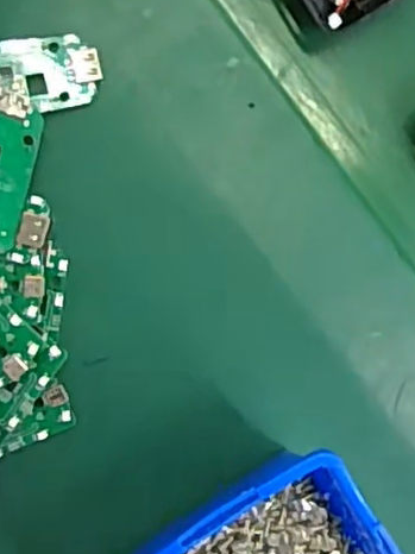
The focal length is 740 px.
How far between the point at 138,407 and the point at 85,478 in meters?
0.042

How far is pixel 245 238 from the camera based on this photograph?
0.329 m

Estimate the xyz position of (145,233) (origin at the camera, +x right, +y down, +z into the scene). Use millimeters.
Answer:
(-27, -18, 323)

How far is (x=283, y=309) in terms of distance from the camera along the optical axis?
1.095 feet

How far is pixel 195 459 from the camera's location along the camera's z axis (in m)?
0.338

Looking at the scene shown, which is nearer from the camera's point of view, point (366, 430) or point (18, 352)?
point (18, 352)

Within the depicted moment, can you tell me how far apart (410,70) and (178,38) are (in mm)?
107

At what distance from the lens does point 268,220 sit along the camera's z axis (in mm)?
332

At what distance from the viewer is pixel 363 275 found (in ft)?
1.127

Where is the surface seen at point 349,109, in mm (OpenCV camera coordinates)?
(63, -74, 342)

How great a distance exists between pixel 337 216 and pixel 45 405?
6.09 inches

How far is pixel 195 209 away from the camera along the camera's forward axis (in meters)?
0.326

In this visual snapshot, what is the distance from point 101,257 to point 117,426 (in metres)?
0.076

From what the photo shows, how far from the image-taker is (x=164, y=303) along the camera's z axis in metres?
0.327

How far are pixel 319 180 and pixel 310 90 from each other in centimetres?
3.9

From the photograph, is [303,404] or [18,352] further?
[303,404]

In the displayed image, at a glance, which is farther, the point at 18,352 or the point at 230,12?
the point at 230,12

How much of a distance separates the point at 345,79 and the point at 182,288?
0.390 feet

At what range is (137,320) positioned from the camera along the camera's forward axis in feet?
1.070

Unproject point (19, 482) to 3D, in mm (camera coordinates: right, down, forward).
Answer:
(-84, 92, 325)

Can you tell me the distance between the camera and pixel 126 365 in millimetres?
327
